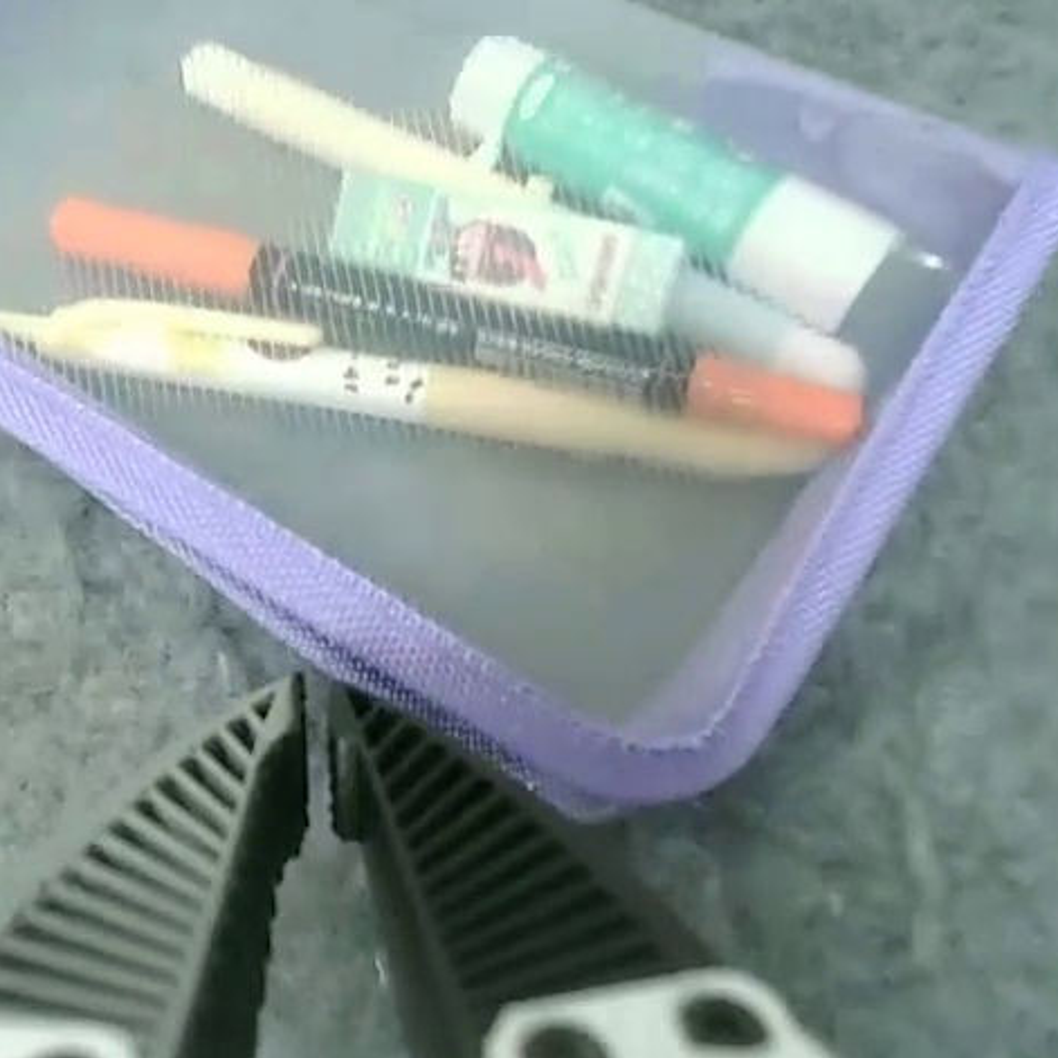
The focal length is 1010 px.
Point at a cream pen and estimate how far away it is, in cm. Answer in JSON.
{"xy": [472, 403], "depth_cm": 17.6}
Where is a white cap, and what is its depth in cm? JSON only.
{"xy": [497, 66], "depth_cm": 18.5}
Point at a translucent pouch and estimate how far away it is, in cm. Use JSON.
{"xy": [529, 342], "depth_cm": 17.9}
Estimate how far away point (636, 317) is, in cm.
17.6
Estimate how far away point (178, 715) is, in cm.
16.3
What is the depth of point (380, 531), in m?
0.172
